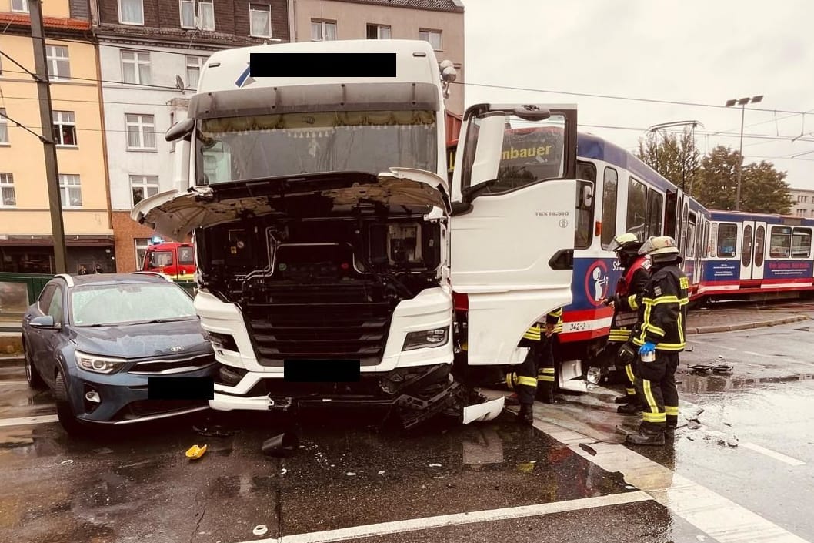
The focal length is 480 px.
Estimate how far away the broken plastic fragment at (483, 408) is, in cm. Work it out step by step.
Opposite edges: (462, 418), (504, 406)
Physical span ≈ 41.7 cm
Span in the image = √((504 - 462)² + (418 - 406)²) = 44 px
Distance = focal length × physical span / span in the image = 480 × 41.7 / 44 = 454.9 cm
